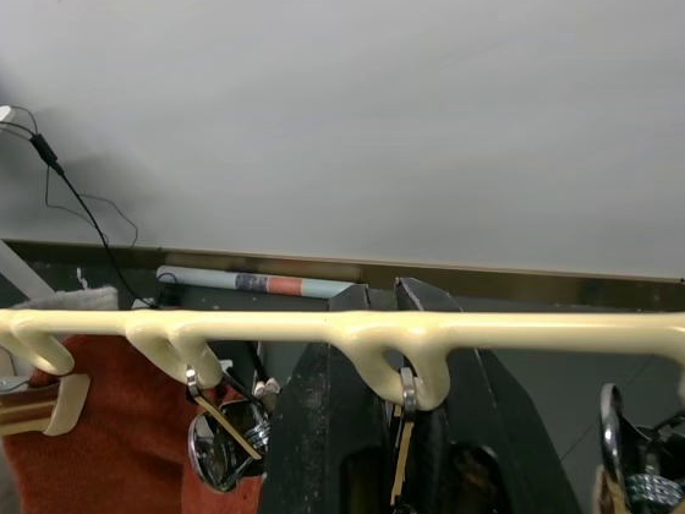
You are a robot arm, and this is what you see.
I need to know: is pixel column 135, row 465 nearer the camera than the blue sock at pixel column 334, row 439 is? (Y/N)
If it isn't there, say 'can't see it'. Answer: can't see it
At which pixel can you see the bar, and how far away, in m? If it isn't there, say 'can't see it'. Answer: column 537, row 332, 0.061 m
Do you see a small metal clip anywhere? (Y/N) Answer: Y
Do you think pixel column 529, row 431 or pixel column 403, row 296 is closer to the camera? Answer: pixel column 529, row 431
